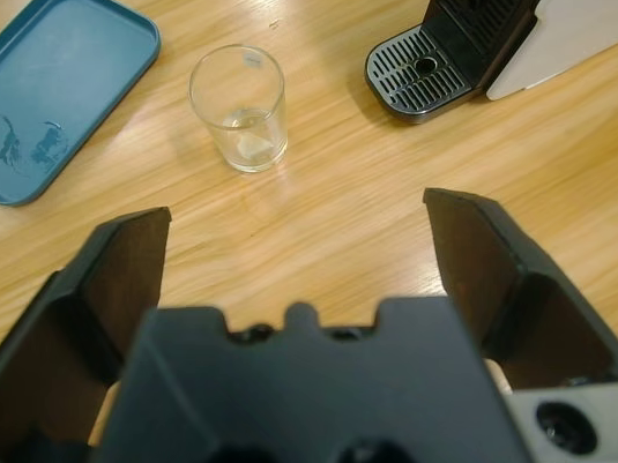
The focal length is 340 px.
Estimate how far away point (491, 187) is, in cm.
31.1
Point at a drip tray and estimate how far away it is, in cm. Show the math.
Position in the image: (411, 75)
Edge pixels: (389, 39), (437, 111)
Apparent span = sqrt((437 - 389)**2 + (111 - 39)**2) = 87 px
Actual span ~ 8.4 cm
Distance = focal length * actual span / apparent span = 340 * 8.4 / 87 = 32.8 cm
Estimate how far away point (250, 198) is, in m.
0.321
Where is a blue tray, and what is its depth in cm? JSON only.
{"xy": [22, 110], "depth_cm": 35.3}
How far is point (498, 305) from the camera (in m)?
0.082
